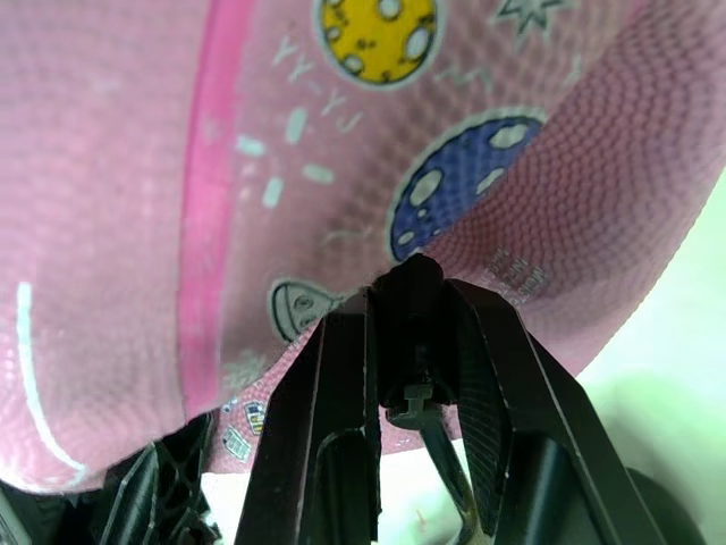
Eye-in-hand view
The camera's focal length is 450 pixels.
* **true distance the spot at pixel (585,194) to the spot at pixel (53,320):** 3.4 inches
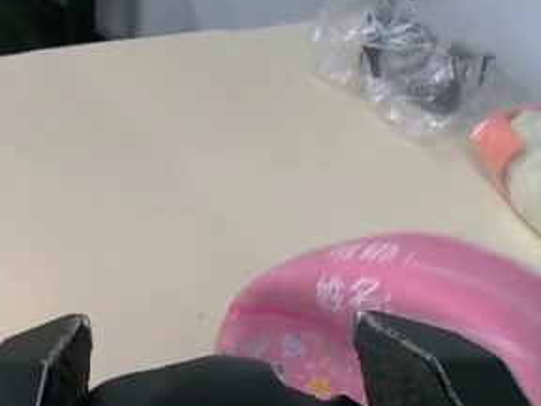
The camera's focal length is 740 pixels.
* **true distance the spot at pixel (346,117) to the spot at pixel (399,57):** 3.1 inches
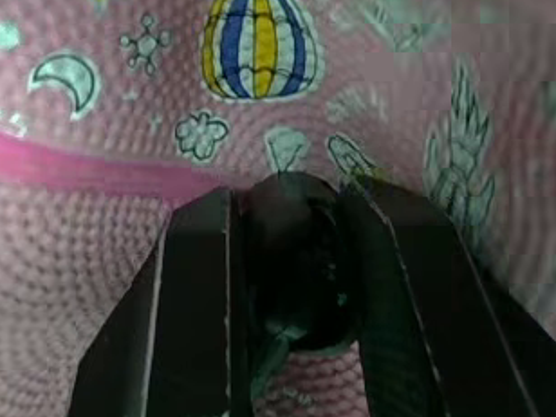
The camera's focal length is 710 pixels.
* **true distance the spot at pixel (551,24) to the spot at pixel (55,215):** 2.2 inches
